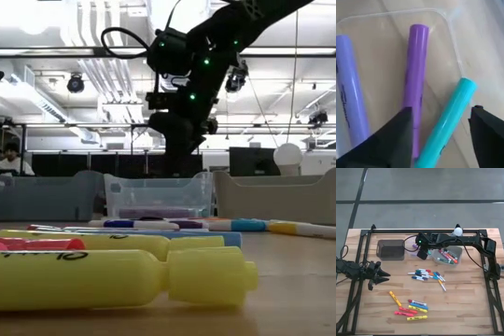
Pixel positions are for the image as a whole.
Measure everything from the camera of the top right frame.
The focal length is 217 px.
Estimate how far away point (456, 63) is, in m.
0.230
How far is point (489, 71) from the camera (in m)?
0.240
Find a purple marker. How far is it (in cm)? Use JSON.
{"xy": [415, 77], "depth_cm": 19.5}
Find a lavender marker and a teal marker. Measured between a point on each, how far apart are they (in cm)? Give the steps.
Lavender marker: at (347, 93), depth ≈ 18.0 cm
Teal marker: at (442, 128), depth ≈ 19.6 cm
Gap across the image ≈ 8.7 cm
Depth gap = 19.6 − 18.0 = 1.6 cm
Distance = √(gap across the image² + depth gap²) = √(8.7² + 1.6²) = 8.8 cm
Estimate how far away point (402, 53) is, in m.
0.213
